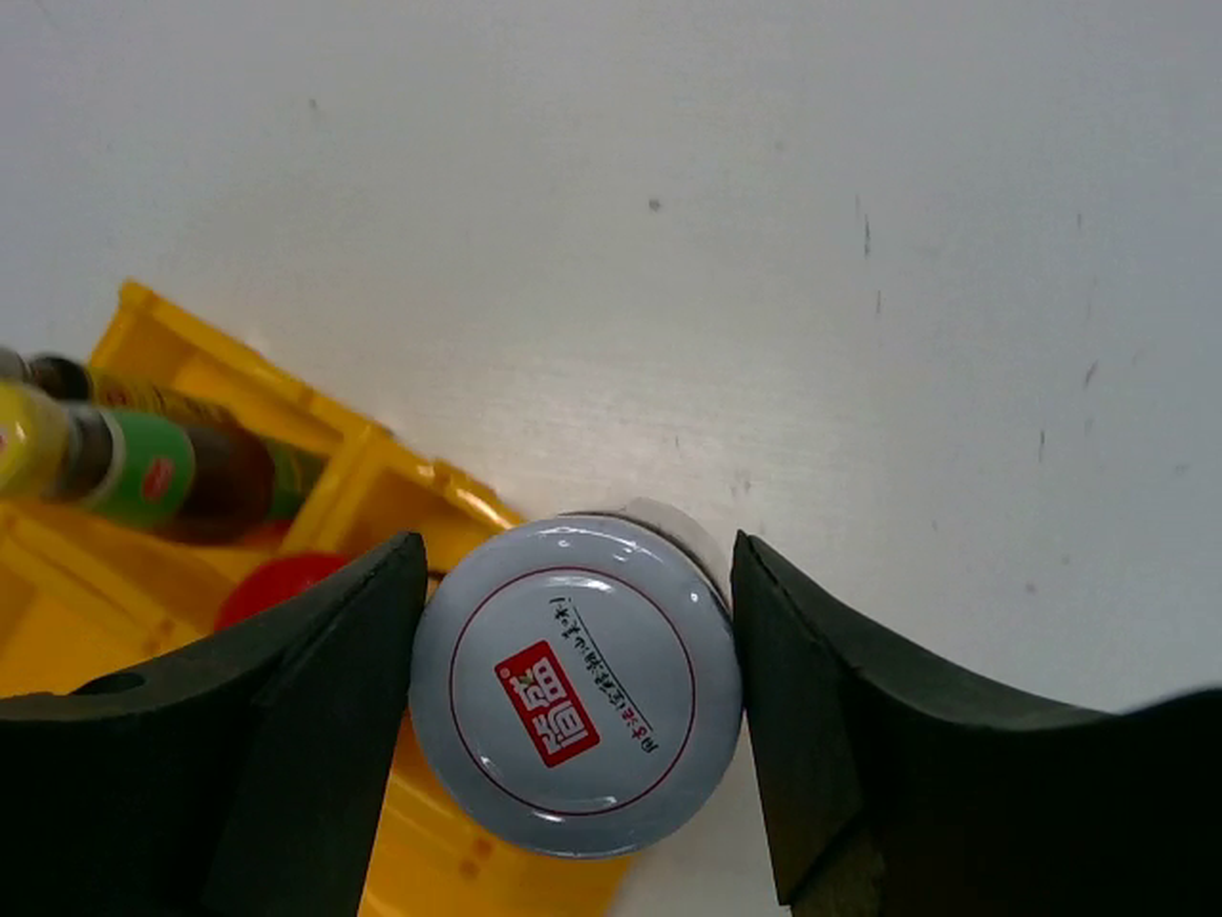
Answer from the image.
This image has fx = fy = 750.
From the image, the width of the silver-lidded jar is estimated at 5.8 cm.
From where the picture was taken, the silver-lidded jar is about 12.5 cm away.
